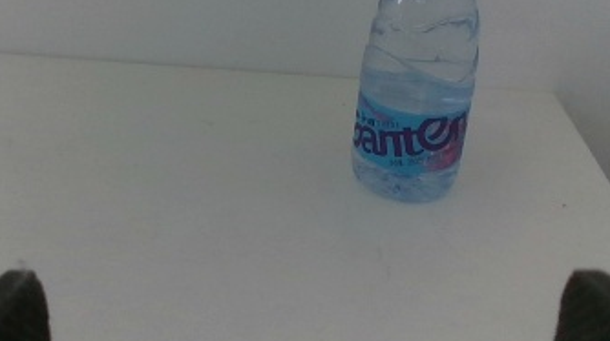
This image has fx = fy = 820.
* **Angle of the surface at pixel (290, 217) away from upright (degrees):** 90°
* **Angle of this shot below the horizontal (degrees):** 31°
